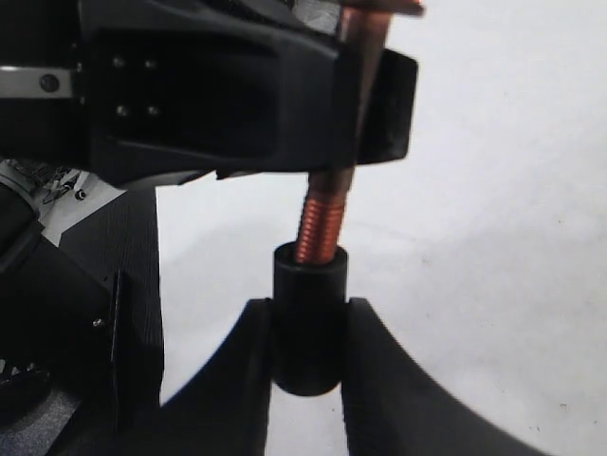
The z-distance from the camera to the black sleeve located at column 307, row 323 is 103 millimetres.
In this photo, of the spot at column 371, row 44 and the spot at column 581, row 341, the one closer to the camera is the spot at column 371, row 44.
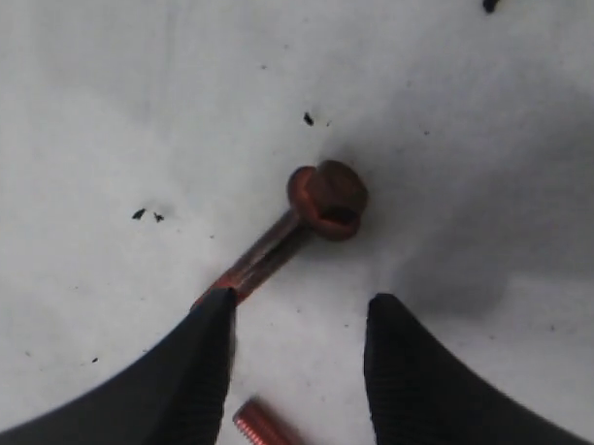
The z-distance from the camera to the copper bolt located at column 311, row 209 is 113 millimetres.
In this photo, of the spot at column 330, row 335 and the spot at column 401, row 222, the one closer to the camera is the spot at column 401, row 222.
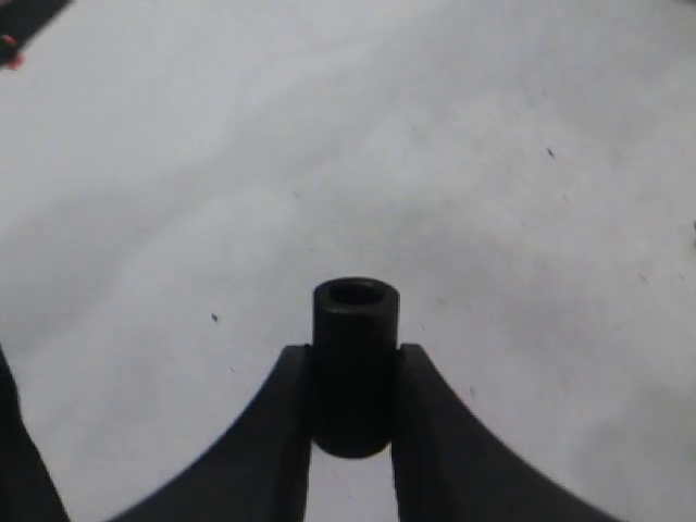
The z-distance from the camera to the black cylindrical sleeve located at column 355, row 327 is 101 millimetres.
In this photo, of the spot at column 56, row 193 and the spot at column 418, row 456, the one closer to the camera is the spot at column 418, row 456.
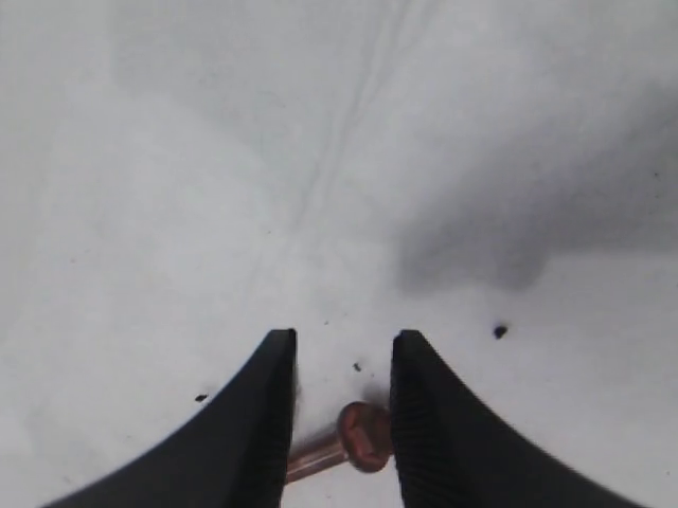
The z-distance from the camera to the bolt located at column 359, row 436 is 151 millimetres.
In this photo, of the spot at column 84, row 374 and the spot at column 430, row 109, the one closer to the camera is the spot at column 430, row 109.
